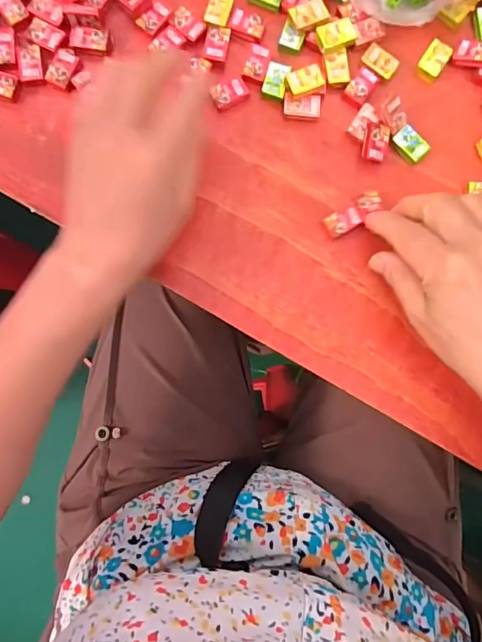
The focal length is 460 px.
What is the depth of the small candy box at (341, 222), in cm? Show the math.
Endpoints: (326, 230), (362, 211)
True size ≈ 3.0 cm
Size in the image = sqrt((362 - 326)^2 + (230 - 211)^2) = 41 px
Depth = focal length * true size / size in the image = 460 * 3.0 / 41 = 33.7 cm
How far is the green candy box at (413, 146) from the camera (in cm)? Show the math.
Endpoints: (397, 131), (423, 158)
True size ≈ 2.7 cm
Size in the image = sqrt((423 - 397)^2 + (158 - 131)^2) = 37 px
Depth = focal length * true size / size in the image = 460 * 2.7 / 37 = 33.6 cm
